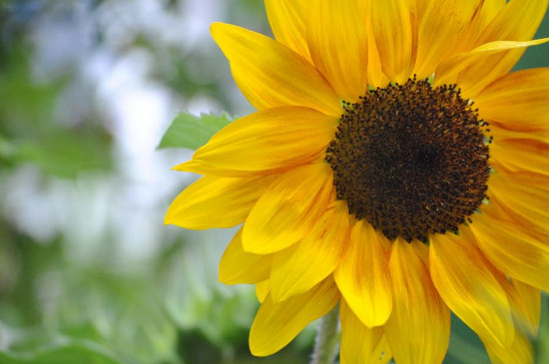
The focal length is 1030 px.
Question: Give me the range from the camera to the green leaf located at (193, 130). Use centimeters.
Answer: Approximately 34.9 cm.

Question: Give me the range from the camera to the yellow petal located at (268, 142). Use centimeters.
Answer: Approximately 32.9 cm.

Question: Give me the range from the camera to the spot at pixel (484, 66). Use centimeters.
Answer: Approximately 34.9 cm.

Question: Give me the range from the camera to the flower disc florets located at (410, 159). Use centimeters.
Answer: Approximately 35.4 cm.

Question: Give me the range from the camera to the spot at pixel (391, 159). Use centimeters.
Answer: Approximately 35.5 cm.

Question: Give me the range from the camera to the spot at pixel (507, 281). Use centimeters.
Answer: Approximately 35.7 cm.

